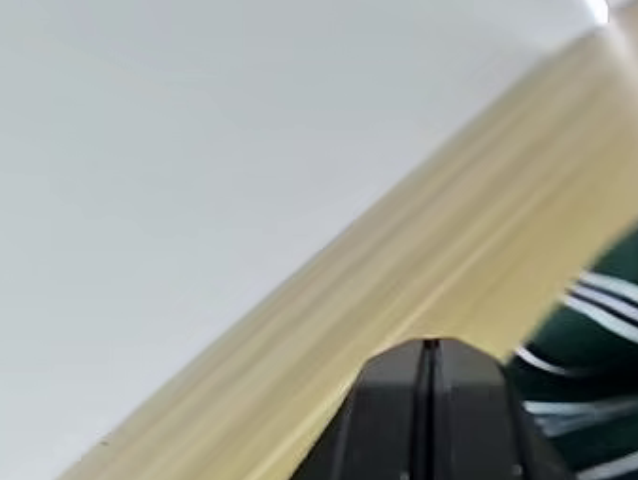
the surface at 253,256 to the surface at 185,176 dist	11.1 cm
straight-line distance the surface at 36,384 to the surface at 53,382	1.4 cm
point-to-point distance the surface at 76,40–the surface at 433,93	40.8 cm
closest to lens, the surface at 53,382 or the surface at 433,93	The surface at 53,382
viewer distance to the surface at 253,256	68.4 cm
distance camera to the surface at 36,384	60.8 cm
